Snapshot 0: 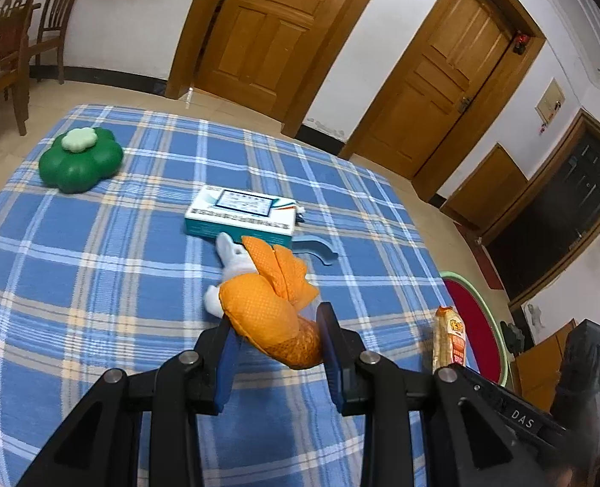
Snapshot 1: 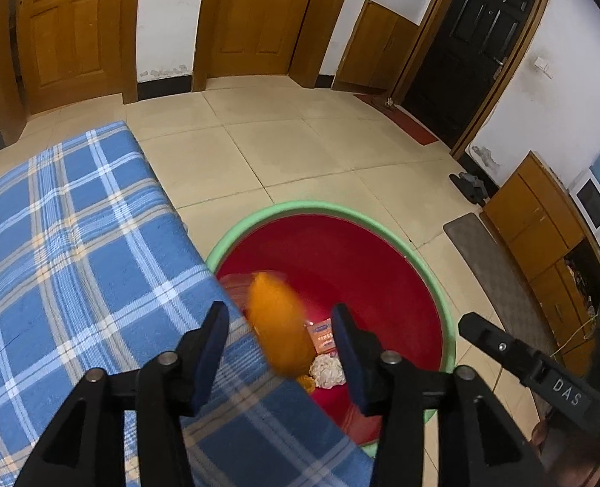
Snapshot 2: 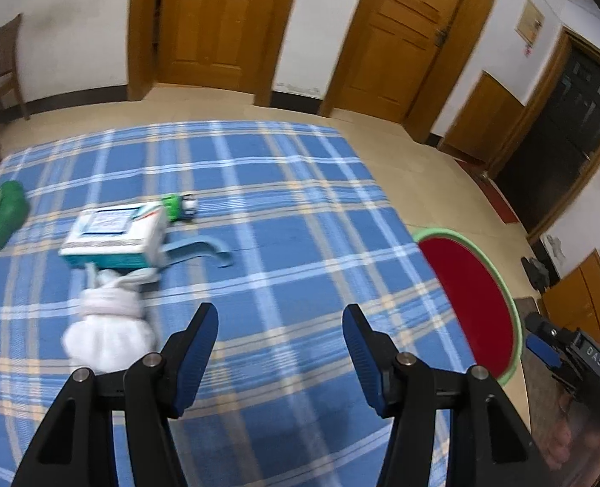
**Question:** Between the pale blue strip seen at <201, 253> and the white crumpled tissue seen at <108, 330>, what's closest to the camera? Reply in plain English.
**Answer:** For the pale blue strip seen at <201, 253> versus the white crumpled tissue seen at <108, 330>, closer to the camera is the white crumpled tissue.

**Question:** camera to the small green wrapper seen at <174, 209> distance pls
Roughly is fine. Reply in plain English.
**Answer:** Seen from the camera, the small green wrapper seen at <174, 209> lies at a depth of 20 centimetres.

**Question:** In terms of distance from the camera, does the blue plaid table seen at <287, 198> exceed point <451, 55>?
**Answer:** no

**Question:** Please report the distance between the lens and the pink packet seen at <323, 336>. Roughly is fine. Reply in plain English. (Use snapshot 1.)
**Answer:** The pink packet seen at <323, 336> is at a depth of 40 centimetres.

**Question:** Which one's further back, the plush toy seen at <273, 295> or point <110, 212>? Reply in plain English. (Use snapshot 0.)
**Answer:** Seen from the camera, of the plush toy seen at <273, 295> and point <110, 212> the further one is point <110, 212>.

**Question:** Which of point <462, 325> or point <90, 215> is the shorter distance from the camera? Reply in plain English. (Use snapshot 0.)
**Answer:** Between point <462, 325> and point <90, 215>, the one more in the foreground is point <90, 215>.

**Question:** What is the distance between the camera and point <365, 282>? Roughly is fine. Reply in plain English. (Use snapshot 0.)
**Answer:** The distance between the lens and point <365, 282> is 27 centimetres.

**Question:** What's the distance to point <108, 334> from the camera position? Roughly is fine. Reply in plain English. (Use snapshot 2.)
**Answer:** Relative to the camera, point <108, 334> sits at a depth of 12 centimetres.

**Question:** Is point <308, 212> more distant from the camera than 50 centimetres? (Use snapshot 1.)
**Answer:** no

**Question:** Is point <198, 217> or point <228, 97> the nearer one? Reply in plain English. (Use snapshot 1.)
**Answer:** Of point <198, 217> and point <228, 97>, nearest the camera position is point <198, 217>.

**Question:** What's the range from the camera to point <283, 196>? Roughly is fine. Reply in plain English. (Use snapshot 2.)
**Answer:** The distance from the camera to point <283, 196> is 27 centimetres.

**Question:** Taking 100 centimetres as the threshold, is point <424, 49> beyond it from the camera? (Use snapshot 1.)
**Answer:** yes

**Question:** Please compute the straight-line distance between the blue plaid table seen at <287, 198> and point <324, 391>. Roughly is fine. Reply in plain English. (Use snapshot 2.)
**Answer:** Point <324, 391> lies at a distance from the blue plaid table seen at <287, 198> of about 19 centimetres.

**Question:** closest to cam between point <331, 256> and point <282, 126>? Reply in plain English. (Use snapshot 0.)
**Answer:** Between point <331, 256> and point <282, 126>, the one that comes first in depth is point <331, 256>.

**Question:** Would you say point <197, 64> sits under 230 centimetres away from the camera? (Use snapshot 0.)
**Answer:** yes

